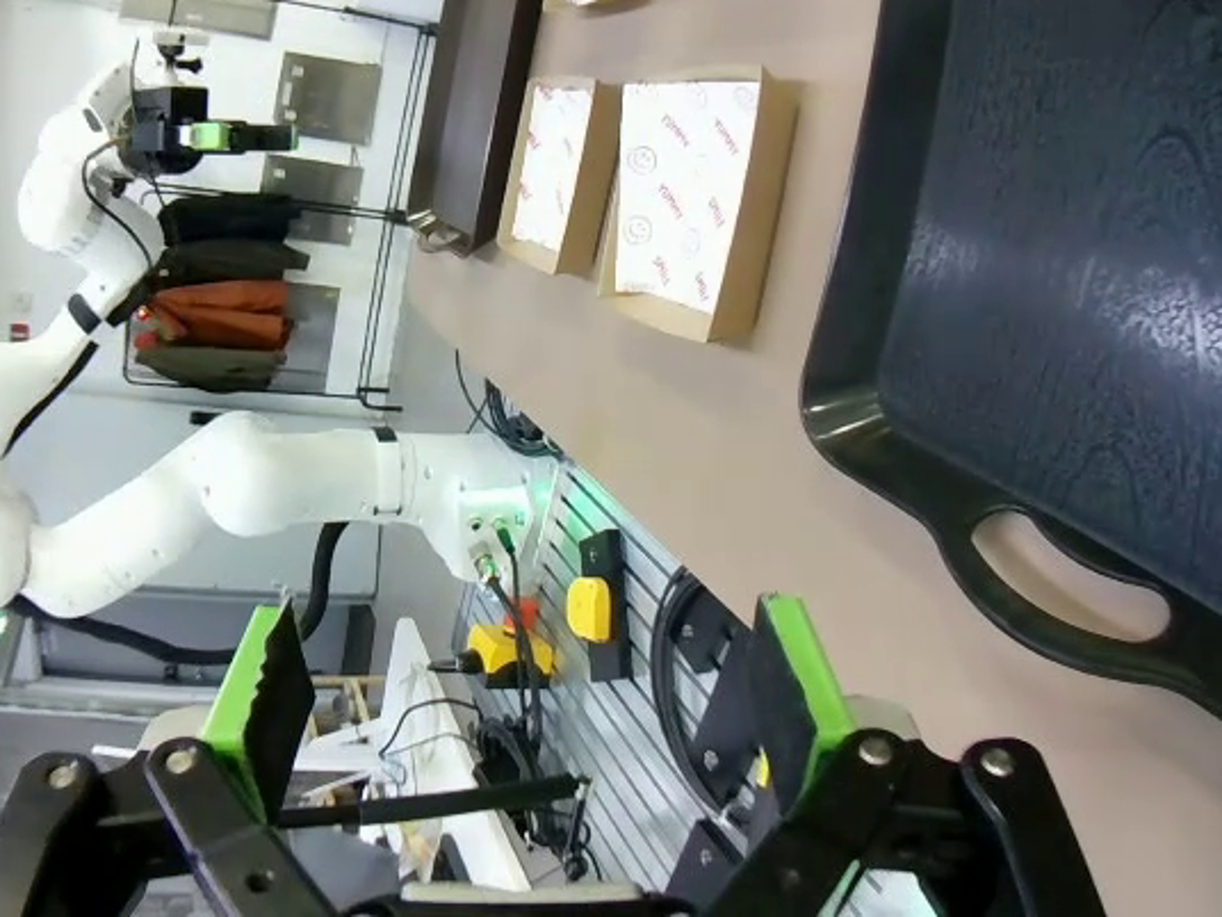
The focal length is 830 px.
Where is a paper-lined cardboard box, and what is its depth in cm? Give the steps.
Position in the image: (559, 185)
Edge pixels: (542, 269), (581, 81)
Apparent span = sqrt((581 - 542)**2 + (269 - 81)**2) = 192 px
Actual span ~ 14.6 cm
Depth = focal length * actual span / apparent span = 830 * 14.6 / 192 = 63.1 cm
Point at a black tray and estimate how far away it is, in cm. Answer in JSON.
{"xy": [1024, 341], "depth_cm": 26.0}
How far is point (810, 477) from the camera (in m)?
0.374
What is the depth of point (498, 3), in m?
0.827
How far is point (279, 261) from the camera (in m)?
4.009
